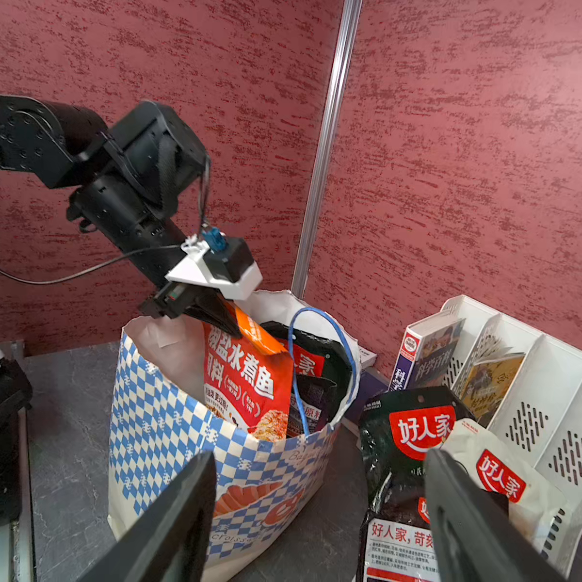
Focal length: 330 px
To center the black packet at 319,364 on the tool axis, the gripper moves 3 mm right and 220 mm down.
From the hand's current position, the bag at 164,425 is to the left.
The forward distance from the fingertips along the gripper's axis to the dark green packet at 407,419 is 249 mm.
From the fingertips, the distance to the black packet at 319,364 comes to 382 mm.
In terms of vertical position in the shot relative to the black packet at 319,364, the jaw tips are further down.
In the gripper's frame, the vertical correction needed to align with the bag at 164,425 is 166 mm down.
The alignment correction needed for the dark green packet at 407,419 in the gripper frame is 118 mm right and 252 mm down.
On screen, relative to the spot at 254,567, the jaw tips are higher.
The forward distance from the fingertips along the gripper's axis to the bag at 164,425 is 162 mm.
